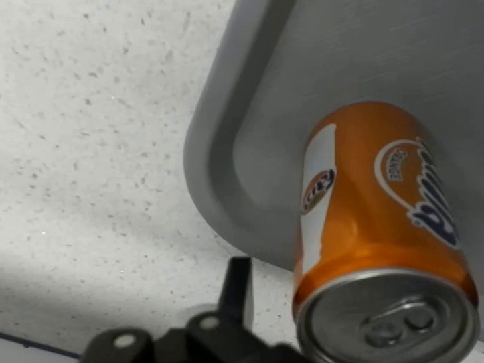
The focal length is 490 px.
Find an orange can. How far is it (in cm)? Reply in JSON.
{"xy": [384, 287], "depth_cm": 13.6}
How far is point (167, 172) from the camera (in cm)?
24.3
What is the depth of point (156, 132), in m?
0.230
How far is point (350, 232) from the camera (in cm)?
14.5
